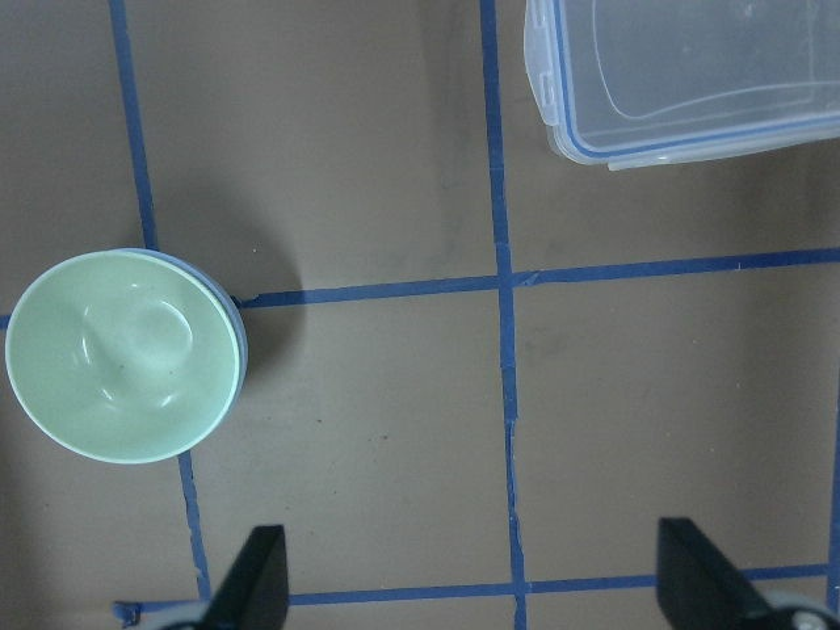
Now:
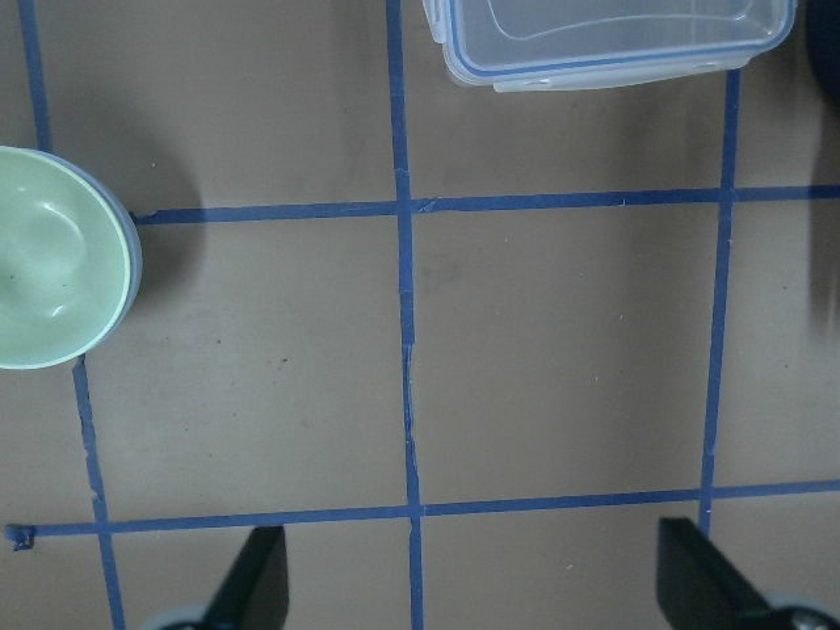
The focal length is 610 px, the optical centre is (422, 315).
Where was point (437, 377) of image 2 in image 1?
[542, 452]
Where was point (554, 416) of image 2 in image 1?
[667, 491]
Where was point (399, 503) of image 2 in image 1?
[504, 580]
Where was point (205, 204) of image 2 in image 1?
[305, 286]
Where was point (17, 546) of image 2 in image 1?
[125, 624]
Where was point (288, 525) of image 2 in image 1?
[389, 602]
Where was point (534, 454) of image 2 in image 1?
[646, 530]
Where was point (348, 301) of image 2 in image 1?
[449, 377]
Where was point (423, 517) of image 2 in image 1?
[528, 595]
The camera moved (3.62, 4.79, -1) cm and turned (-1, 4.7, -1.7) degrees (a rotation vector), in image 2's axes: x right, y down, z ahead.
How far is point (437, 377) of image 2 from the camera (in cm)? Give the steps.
In image 1: (542, 452)
Lens distortion: small
Corrected for the turn = (542, 452) rotated by (1, -4.7, 1.7) degrees = (487, 442)
Shift in y = 442 - 377 = 65 px
Pixels from centre = 442 - 315 = 127 px
Depth = (focal length · move down - pixels from centre · move ahead) / shift = (610 · 4.79 - 127 · (-1)) / 65 = (2921.9 - (-127)) / 65 = 3048.9 / 65 = 46.9 cm
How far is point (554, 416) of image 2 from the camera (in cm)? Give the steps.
In image 1: (667, 491)
Lens distortion: small
Corrected for the turn = (667, 491) rotated by (1, -4.7, 1.7) degrees = (605, 481)
Shift in y = 481 - 416 = 65 px
Pixels from centre = 481 - 315 = 166 px
Depth = (focal length · move down - pixels from centre · move ahead) / shift = (610 · 4.79 - 166 · (-1)) / 65 = (2921.9 - (-166)) / 65 = 3087.9 / 65 = 47.5 cm
